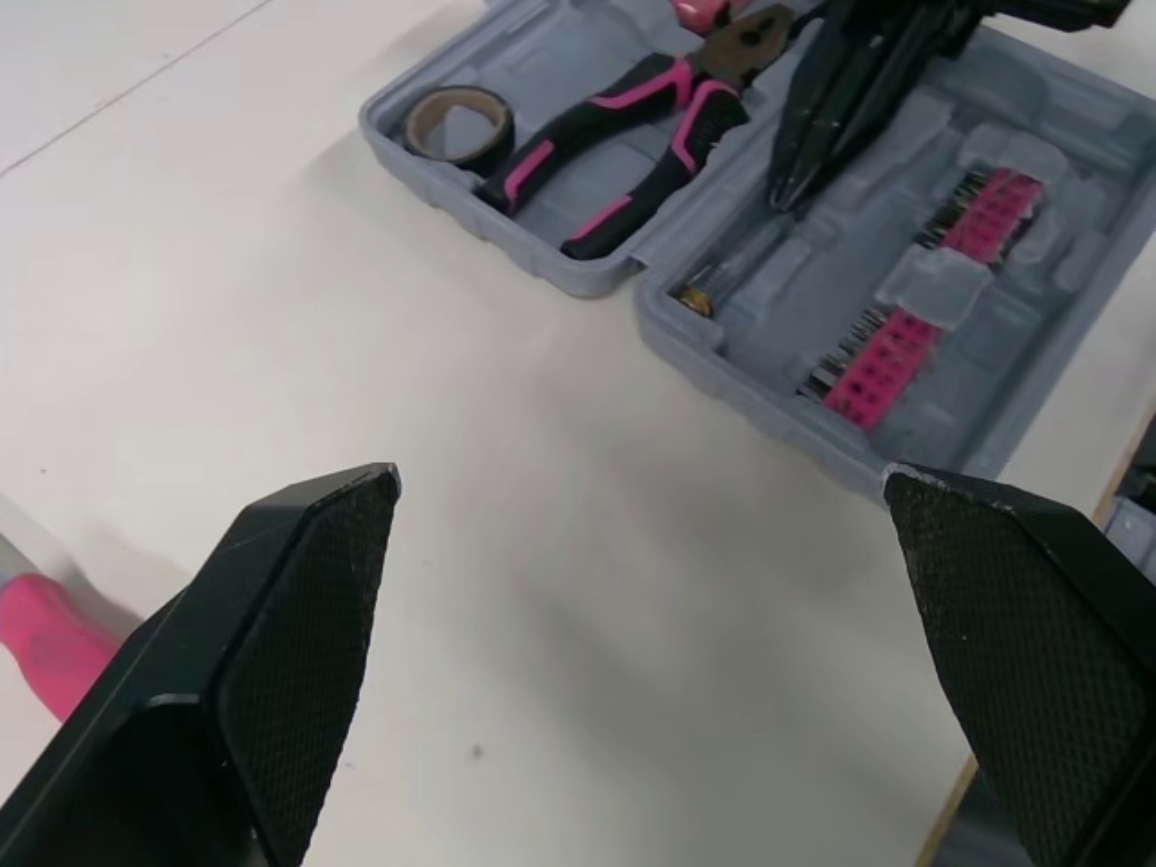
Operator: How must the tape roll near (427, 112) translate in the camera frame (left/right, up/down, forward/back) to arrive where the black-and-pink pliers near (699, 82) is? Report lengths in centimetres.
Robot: Right: 10.6 cm, up: 1.4 cm, forward: 0.4 cm
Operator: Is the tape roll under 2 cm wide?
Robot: Nope
